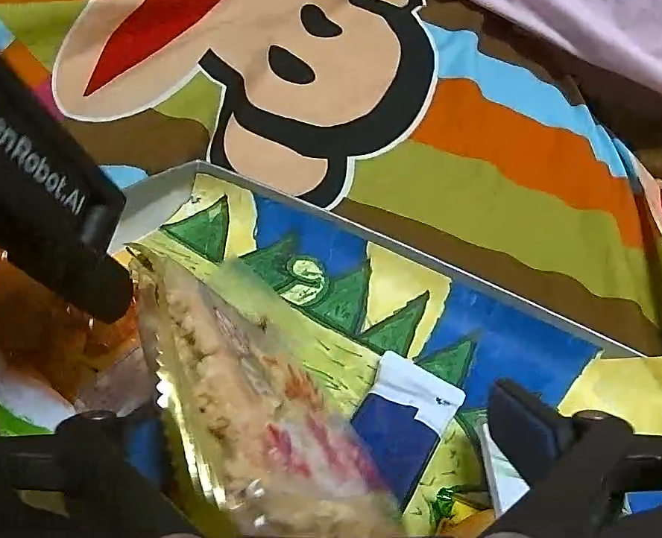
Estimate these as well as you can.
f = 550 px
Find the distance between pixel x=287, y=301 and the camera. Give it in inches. Close to 11.7 inches.
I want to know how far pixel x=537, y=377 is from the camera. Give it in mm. Approximately 293 millimetres.
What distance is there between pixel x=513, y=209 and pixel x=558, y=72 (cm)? Roughly 25.4 centimetres.
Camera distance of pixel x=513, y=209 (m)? The depth is 0.390 metres.
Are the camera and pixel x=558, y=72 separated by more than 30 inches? No.
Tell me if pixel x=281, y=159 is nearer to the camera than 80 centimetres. Yes.
